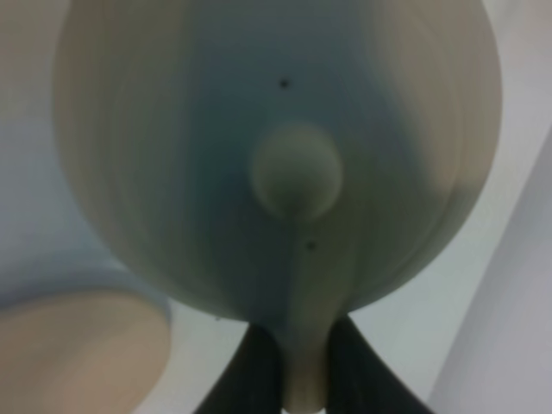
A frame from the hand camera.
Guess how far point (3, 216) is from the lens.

Roughly 6.7 inches from the viewpoint.

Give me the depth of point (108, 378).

Approximately 10.0 inches.

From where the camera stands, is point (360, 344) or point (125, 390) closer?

It looks like point (360, 344) is nearer.

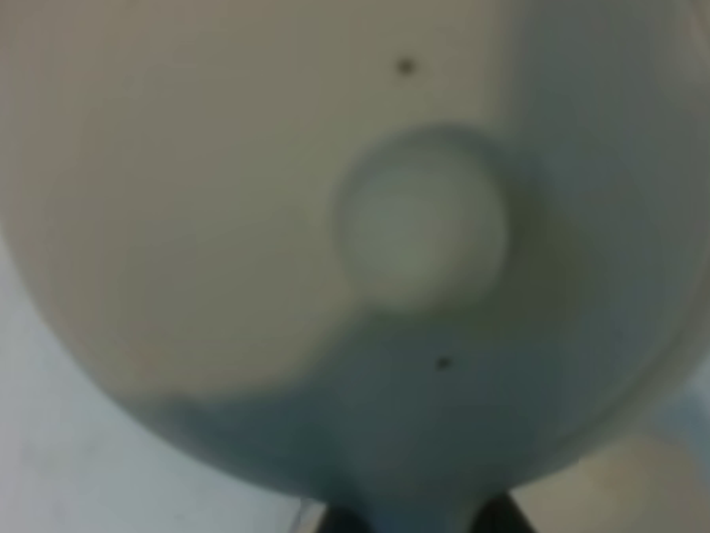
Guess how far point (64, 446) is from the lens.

Roughly 7.9 inches from the viewpoint.

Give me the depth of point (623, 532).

Approximately 9.4 inches.

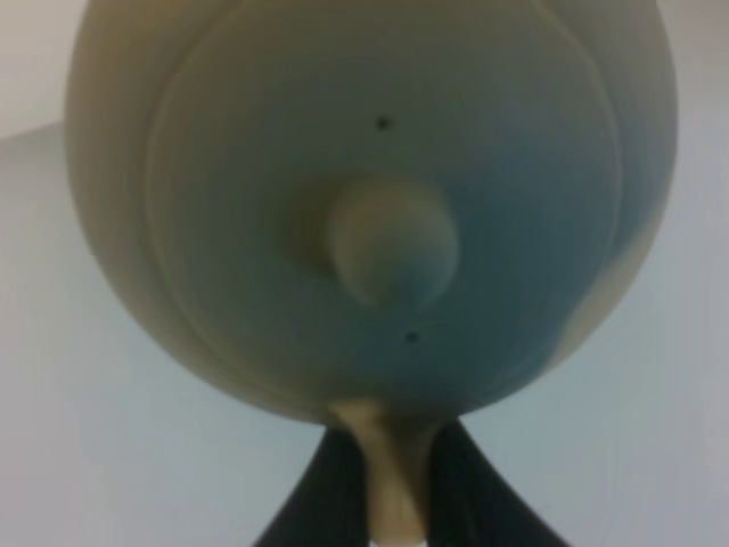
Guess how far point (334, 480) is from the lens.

Roughly 3.7 inches from the viewpoint.

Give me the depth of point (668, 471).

Approximately 10.4 inches.

